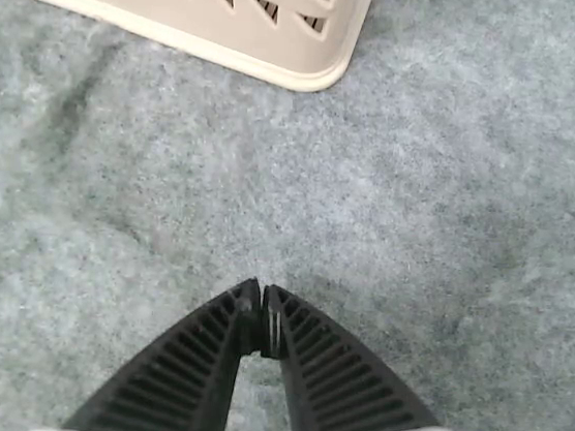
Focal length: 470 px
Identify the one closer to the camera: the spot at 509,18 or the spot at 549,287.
the spot at 549,287
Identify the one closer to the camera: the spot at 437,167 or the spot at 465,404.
the spot at 465,404
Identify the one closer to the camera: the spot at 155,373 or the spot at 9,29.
the spot at 155,373
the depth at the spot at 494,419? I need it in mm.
approx. 149 millimeters
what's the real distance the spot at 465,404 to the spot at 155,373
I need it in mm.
approx. 107 millimeters
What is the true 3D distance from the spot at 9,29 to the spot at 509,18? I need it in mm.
approx. 204 millimeters
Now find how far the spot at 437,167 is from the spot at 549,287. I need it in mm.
approx. 58 millimeters
